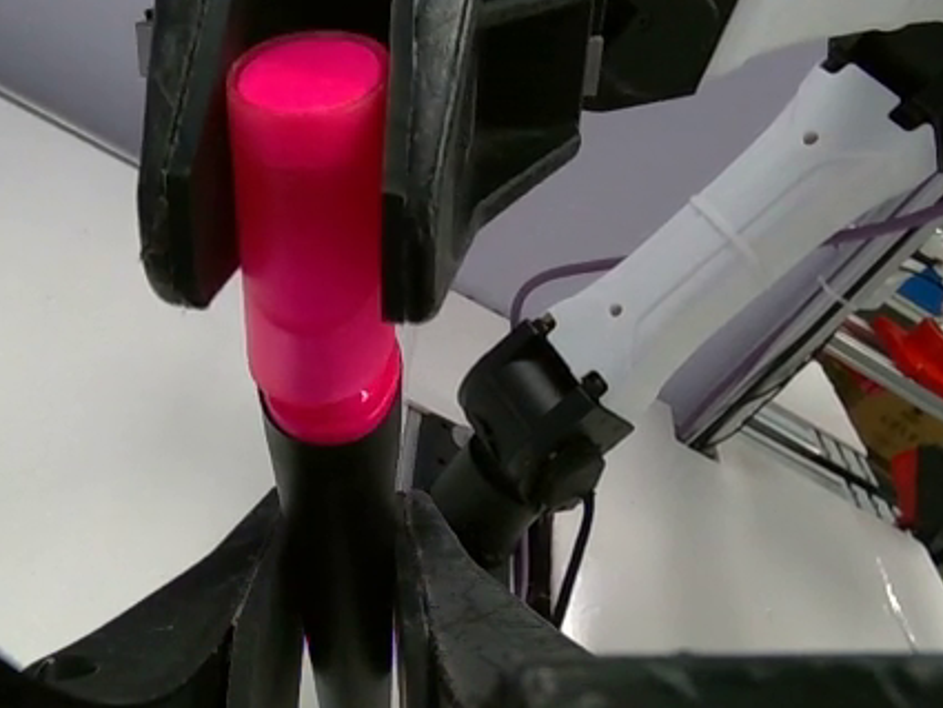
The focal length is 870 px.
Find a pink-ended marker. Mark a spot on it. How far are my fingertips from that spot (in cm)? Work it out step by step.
Where the fingertips would meet: pixel (349, 504), depth ≈ 14.9 cm
Pink-ended marker: pixel (305, 92), depth ≈ 7.9 cm
Forward = object depth − fingertip depth = 7.9 − 14.9 = -7.0 cm
Right of the fingertips ≈ -0.1 cm
Down from the fingertips ≈ -4.5 cm
Distance = √(forward² + right² + down²) = √((-7.0)² + (-0.1)² + (-4.5)²) = 8.3 cm
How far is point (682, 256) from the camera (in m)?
0.446
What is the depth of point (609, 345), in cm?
45.4
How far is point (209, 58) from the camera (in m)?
0.081
